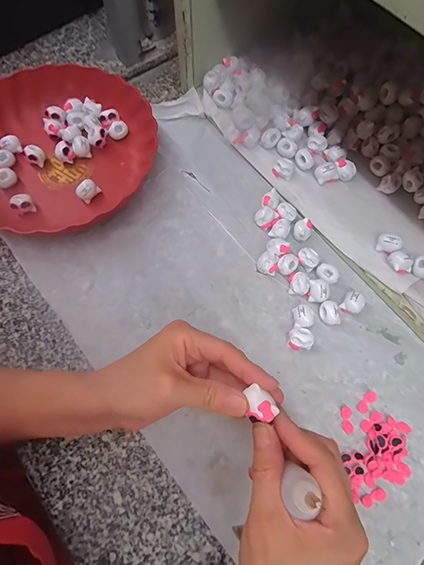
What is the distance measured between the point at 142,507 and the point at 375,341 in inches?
11.24

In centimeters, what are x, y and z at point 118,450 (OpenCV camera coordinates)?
(-9.0, 16.3, 32.4)

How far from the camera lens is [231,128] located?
0.43 metres

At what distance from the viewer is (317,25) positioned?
0.47 m

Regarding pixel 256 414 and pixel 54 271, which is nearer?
pixel 256 414

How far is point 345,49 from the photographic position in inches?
18.40

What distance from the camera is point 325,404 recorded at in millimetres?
340

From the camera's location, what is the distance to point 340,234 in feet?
1.28

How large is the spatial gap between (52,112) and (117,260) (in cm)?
23.4

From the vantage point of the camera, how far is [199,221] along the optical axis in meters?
0.41

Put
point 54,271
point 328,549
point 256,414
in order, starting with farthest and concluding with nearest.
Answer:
1. point 54,271
2. point 256,414
3. point 328,549

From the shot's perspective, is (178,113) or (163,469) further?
(178,113)

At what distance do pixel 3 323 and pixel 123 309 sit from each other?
5.13 inches

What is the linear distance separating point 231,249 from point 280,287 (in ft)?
0.24

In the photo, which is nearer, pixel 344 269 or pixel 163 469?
pixel 163 469

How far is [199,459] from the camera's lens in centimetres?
31.9

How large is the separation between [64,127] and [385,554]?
58.6cm

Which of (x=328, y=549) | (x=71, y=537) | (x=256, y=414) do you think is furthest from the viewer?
(x=71, y=537)

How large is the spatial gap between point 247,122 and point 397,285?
0.864 ft

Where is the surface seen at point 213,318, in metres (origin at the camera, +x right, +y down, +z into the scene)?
(0.002, 0.040, 0.371)

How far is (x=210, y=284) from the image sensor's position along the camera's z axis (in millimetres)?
382

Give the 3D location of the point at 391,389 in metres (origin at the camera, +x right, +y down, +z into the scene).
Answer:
(0.185, 0.110, 0.345)

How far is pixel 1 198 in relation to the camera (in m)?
0.42
